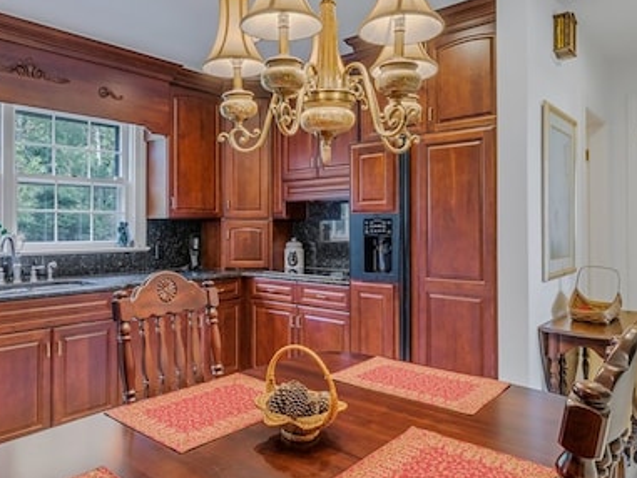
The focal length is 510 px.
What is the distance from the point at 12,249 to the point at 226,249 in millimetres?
1593

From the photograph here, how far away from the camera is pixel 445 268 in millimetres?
2992

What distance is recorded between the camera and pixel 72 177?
360 cm

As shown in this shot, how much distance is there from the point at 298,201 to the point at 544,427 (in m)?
2.92

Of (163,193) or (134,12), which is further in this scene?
(163,193)

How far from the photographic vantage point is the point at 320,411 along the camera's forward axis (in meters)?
1.21

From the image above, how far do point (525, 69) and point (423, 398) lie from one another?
184cm

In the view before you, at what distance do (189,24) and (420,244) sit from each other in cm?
200

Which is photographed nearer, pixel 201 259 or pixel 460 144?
pixel 460 144

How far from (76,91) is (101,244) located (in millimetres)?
1186

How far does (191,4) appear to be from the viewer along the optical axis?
2824 millimetres

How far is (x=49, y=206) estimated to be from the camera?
3.48 metres

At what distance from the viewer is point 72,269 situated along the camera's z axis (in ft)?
11.6

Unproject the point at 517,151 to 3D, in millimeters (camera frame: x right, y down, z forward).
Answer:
(991, -448, 2661)

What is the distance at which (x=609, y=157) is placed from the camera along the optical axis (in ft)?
13.4

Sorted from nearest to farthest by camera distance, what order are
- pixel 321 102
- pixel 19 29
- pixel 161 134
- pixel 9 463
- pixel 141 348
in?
pixel 9 463 → pixel 321 102 → pixel 141 348 → pixel 19 29 → pixel 161 134

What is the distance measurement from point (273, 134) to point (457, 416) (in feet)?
10.1

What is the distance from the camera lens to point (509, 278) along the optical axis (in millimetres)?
2701

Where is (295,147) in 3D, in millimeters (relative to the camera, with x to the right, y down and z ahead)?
(-195, -721, 3972)

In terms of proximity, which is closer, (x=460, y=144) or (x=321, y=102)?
(x=321, y=102)

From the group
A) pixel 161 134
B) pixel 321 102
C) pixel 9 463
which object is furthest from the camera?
pixel 161 134

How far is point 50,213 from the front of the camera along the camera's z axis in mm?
3488

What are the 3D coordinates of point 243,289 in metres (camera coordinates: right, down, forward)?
(-0.61, 0.40, 4.03)
